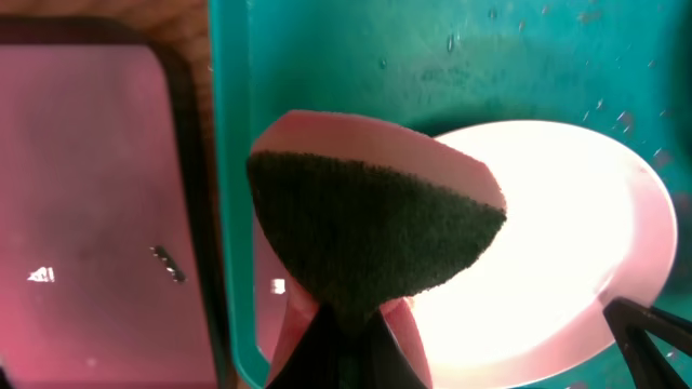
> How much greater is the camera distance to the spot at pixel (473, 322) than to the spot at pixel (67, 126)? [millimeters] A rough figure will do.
Compared with the spot at pixel (67, 126), the spot at pixel (473, 322) is farther from the lens by 36 mm.
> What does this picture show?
A gripper holds a sponge with a dark green side and a pinkish side above a pale oval dish in a wet teal tray, with a flat pinkish surface with a dark rim to the left.
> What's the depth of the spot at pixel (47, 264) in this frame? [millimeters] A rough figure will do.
The spot at pixel (47, 264) lies at roughly 227 mm from the camera.
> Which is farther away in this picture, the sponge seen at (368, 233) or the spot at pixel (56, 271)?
Looking at the sponge seen at (368, 233) and the spot at pixel (56, 271), the one further back is the spot at pixel (56, 271).
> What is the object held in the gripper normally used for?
It is normally used for scrubbing and washing dishes or surfaces.
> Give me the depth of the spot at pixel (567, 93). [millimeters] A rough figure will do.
The spot at pixel (567, 93) sits 185 mm from the camera.
